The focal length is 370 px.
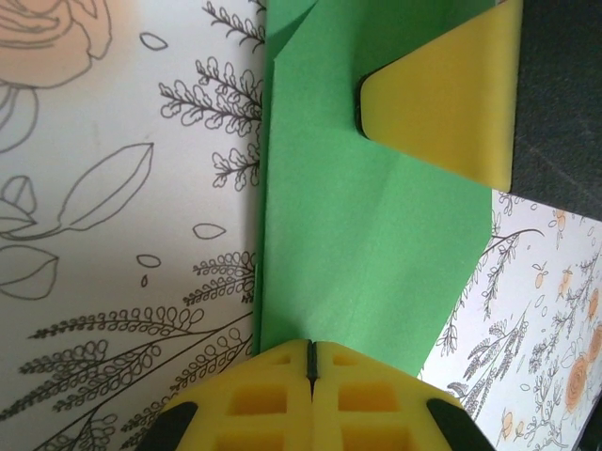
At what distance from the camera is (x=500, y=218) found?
0.509 feet

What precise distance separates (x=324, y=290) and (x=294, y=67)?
2.14 inches

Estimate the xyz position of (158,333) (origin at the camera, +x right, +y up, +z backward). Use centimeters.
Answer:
(-2.9, -2.1, -7.3)

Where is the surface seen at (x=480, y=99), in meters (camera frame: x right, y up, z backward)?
(0.034, 0.024, -0.069)

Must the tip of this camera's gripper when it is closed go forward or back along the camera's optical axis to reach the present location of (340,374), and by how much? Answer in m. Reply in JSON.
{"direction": "back", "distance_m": 0.021}

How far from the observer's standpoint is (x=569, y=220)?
206 mm

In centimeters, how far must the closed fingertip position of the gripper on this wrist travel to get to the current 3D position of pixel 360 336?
2.0

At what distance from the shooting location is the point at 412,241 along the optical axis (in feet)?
0.379

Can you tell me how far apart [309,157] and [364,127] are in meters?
0.019

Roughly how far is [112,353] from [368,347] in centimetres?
7.0

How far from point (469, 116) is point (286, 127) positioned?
38 millimetres

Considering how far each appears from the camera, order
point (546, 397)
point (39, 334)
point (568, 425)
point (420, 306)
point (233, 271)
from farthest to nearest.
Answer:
1. point (568, 425)
2. point (546, 397)
3. point (420, 306)
4. point (233, 271)
5. point (39, 334)

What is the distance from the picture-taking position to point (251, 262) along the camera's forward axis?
84 millimetres

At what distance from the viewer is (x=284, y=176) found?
3.29 inches

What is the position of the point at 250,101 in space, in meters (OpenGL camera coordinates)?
(-0.012, 0.027, -0.079)

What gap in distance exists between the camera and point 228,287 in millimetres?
81

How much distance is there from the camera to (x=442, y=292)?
0.424 ft

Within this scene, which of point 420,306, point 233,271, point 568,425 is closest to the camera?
point 233,271

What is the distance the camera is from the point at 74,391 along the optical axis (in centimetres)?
6.5

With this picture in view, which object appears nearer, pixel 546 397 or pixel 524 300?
pixel 524 300

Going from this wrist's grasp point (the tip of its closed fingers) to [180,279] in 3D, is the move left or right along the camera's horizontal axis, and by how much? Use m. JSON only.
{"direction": "left", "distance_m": 0.027}

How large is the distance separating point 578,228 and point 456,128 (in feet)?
0.642

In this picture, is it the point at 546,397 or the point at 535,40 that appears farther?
the point at 546,397

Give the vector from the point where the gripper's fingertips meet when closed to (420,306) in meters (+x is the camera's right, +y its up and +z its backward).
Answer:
(0.037, 0.007, -0.029)

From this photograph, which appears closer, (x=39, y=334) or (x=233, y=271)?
(x=39, y=334)

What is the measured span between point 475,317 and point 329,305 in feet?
0.287

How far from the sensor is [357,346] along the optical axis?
0.349 ft
